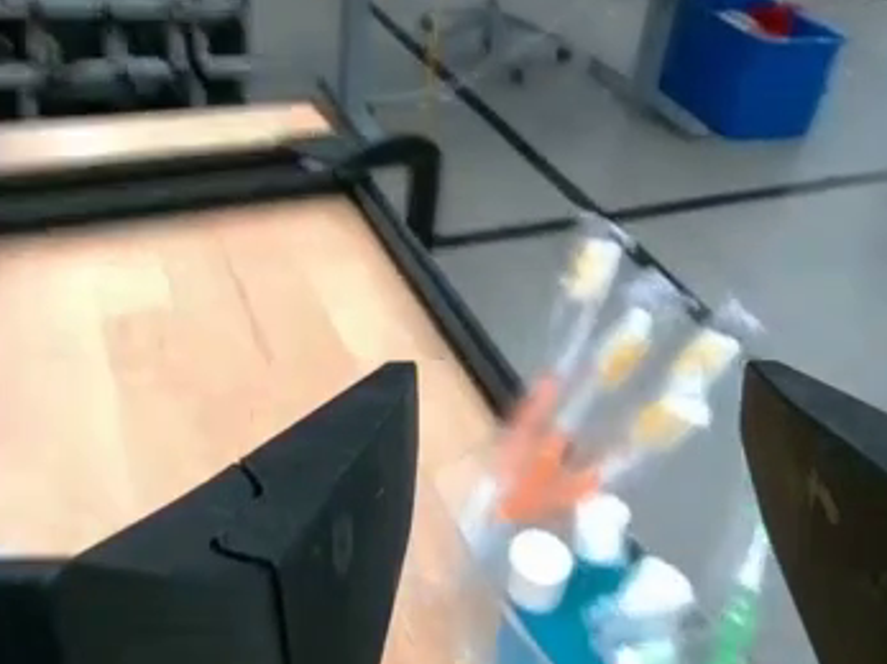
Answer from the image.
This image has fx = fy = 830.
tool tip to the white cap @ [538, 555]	23.1 centimeters.
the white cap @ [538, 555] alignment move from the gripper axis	0.4 centimeters right / 16.6 centimeters down.
